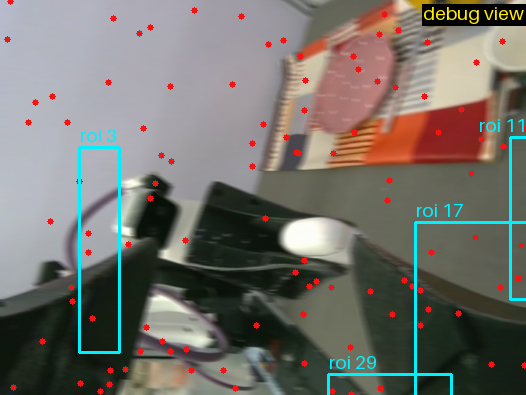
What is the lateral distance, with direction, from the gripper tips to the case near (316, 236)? 36 millimetres to the right
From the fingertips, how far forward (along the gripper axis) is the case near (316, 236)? around 28 millimetres
